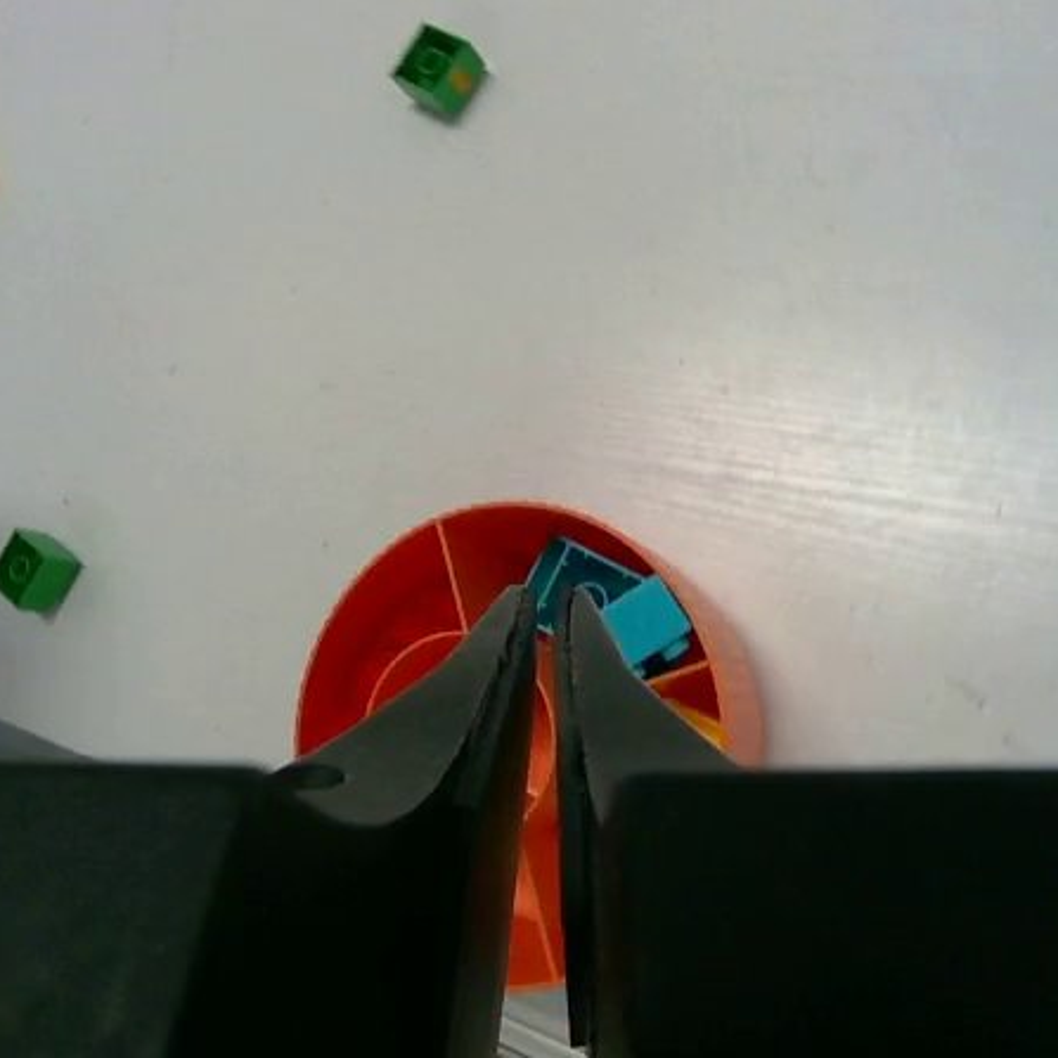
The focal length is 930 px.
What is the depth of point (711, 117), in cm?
40.9
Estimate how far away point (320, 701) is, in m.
0.320
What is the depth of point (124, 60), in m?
0.553
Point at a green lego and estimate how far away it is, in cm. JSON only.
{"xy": [439, 69], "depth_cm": 44.5}
